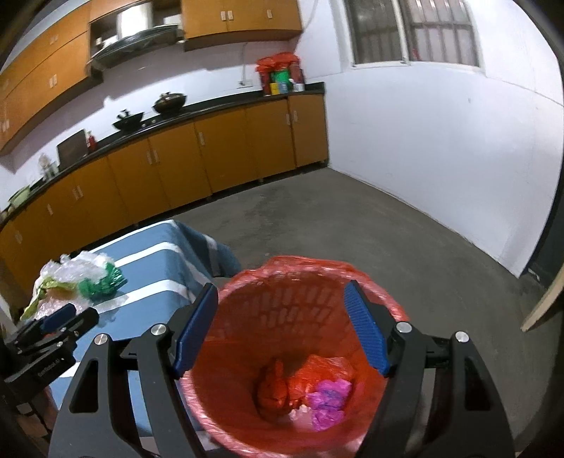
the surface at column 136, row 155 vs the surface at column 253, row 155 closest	The surface at column 136, row 155
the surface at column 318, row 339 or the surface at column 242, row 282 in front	The surface at column 242, row 282
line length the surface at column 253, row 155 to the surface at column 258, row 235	79 cm
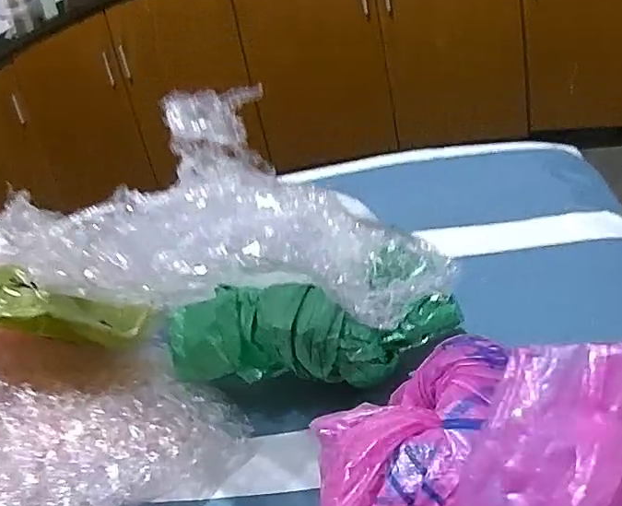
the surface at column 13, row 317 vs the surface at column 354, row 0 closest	The surface at column 13, row 317
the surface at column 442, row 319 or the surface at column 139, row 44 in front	The surface at column 442, row 319
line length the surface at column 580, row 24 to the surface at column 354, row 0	61 cm
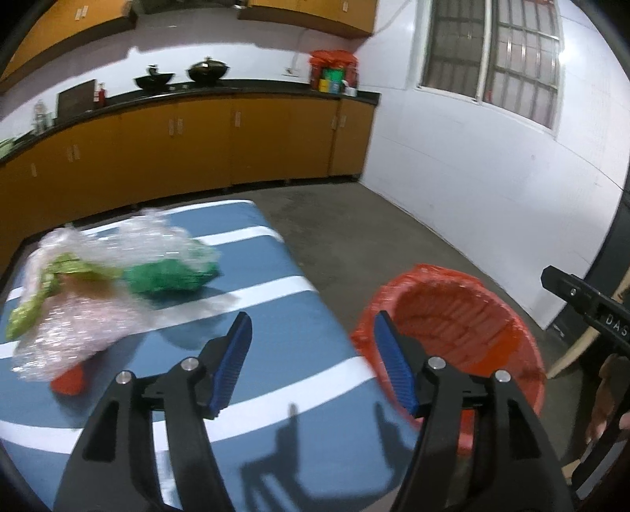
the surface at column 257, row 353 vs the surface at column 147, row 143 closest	The surface at column 257, row 353
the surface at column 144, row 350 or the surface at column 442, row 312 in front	The surface at column 144, row 350
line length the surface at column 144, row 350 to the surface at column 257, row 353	12 cm
